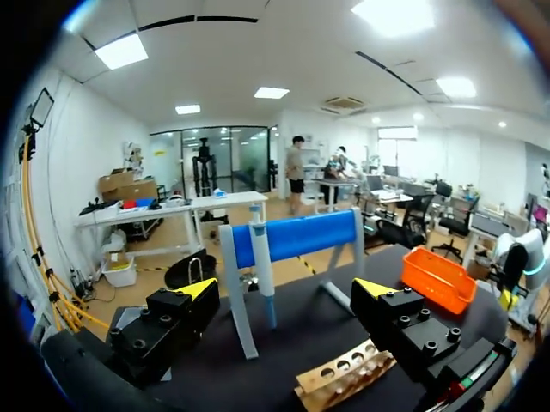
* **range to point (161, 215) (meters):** 1.45
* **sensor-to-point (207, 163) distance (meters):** 2.92
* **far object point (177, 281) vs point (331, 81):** point (331, 81)
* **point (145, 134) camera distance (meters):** 3.83
